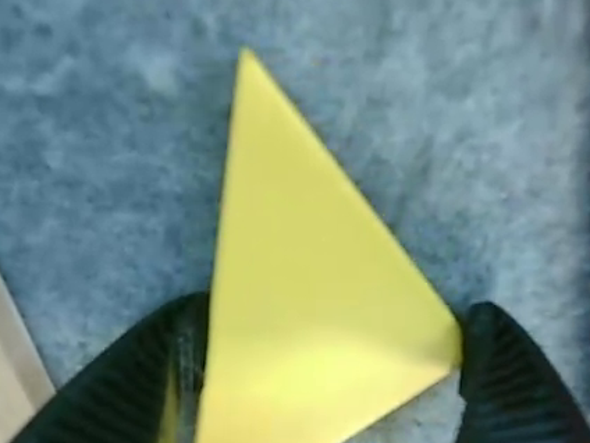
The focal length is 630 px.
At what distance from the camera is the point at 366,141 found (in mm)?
107

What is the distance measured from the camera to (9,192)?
11.2cm

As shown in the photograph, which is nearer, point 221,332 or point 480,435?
point 480,435

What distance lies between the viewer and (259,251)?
0.348 ft

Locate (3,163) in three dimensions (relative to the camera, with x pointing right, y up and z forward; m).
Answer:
(-0.051, 0.010, 0.110)

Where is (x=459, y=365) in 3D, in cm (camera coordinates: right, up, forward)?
(3.0, -2.6, 11.5)

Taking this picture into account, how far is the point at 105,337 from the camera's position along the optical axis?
0.123 meters

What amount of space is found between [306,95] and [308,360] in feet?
0.153

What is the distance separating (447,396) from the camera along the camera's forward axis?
0.128 m

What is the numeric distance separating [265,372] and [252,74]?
0.173ft

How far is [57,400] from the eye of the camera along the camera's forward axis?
0.090 metres

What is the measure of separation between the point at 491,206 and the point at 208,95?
0.053m

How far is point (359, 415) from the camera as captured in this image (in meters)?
0.117

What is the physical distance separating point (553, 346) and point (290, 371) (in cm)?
5.1

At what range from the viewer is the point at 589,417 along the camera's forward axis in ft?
0.424

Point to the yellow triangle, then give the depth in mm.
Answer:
(305, 304), 110 mm
